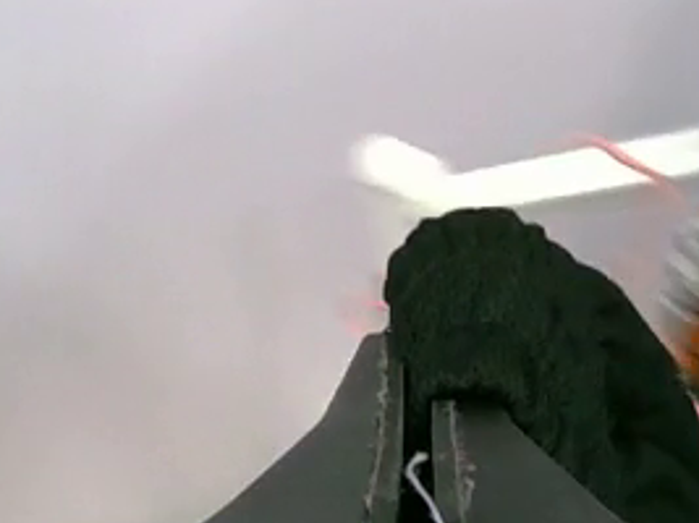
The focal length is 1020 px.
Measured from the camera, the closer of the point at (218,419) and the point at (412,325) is the point at (412,325).
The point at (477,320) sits 123mm from the camera.
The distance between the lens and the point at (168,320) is 831mm.
